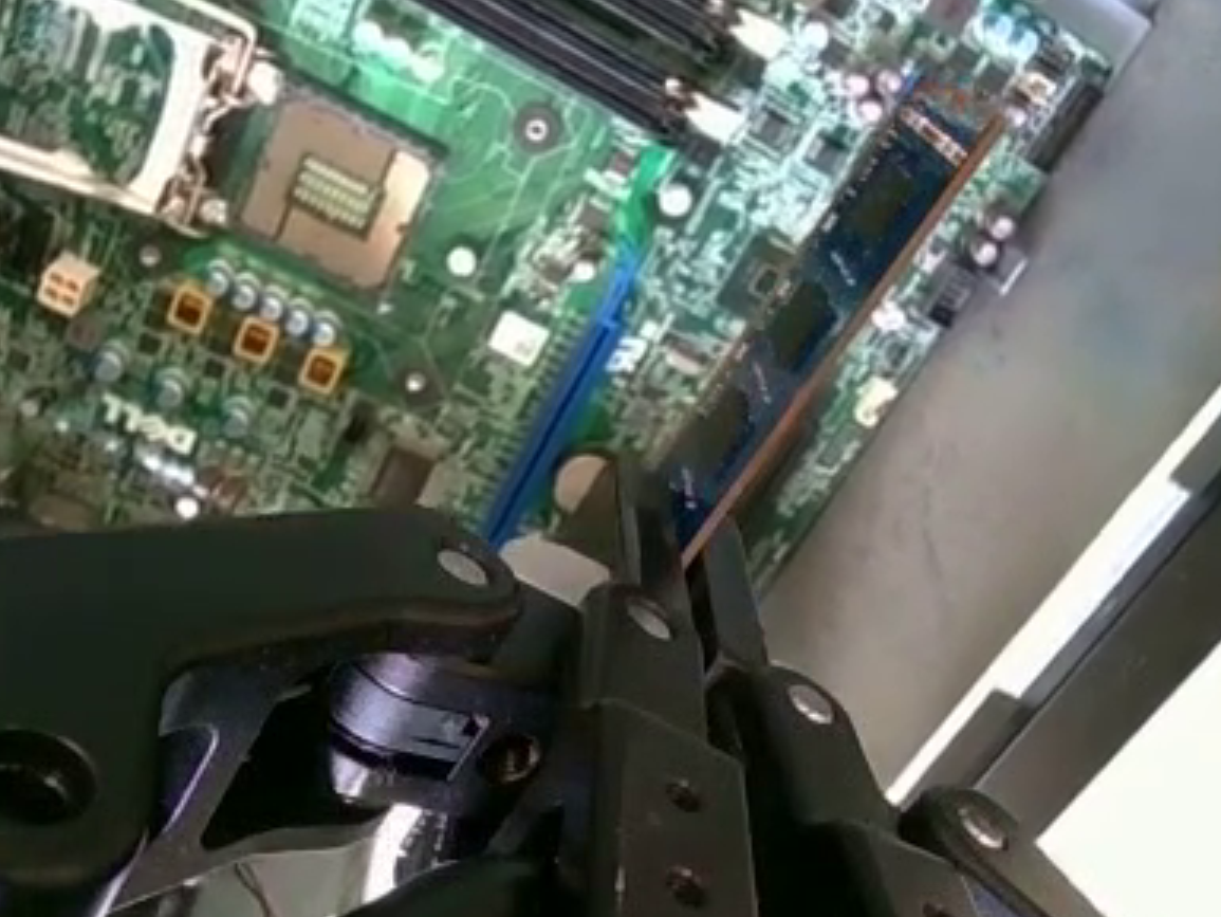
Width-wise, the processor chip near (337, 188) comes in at 4.0 centimeters.
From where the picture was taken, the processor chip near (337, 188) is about 31.5 centimeters away.
